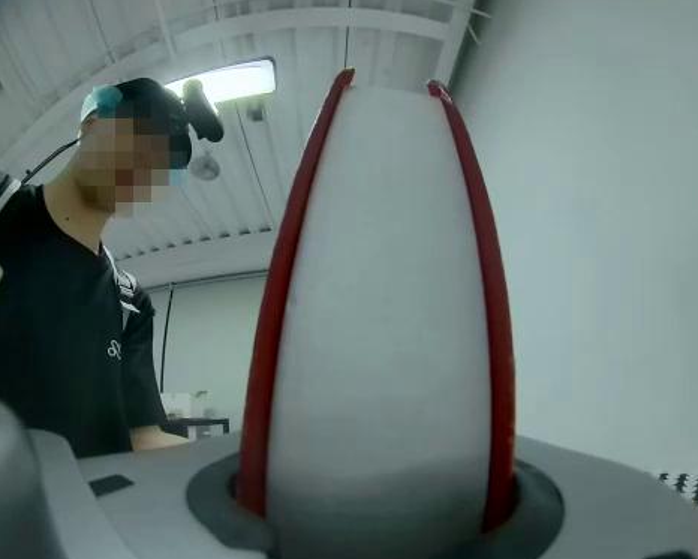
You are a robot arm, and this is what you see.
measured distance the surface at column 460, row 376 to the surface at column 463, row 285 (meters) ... 0.028
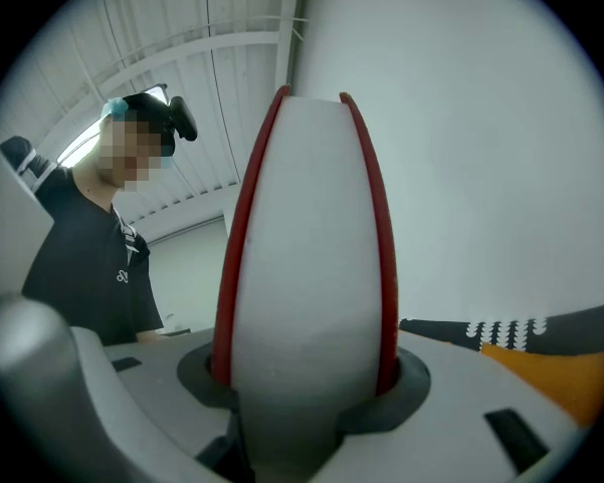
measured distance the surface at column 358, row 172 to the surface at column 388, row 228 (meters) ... 0.036
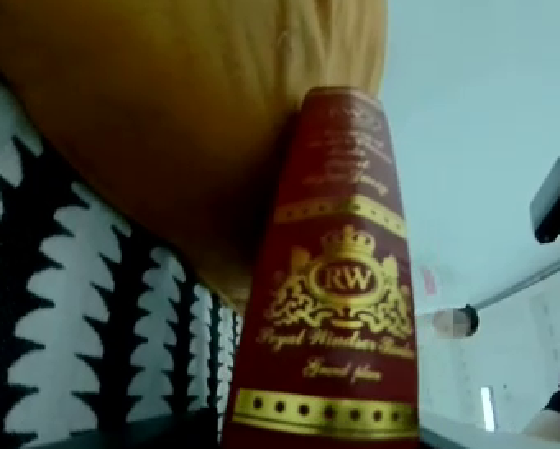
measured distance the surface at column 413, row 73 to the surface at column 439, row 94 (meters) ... 0.087
